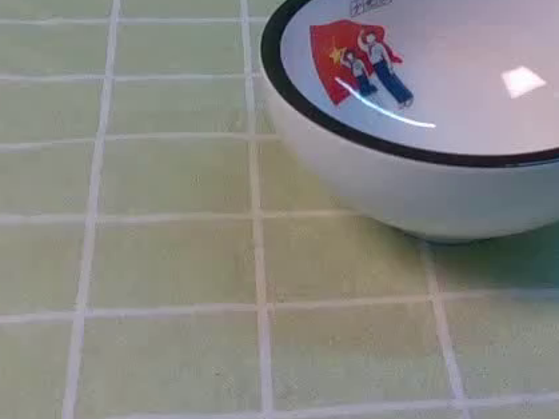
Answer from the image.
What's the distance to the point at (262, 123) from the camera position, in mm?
389 millimetres
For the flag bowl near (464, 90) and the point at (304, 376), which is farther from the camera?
The flag bowl near (464, 90)
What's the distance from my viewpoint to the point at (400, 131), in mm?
366 millimetres
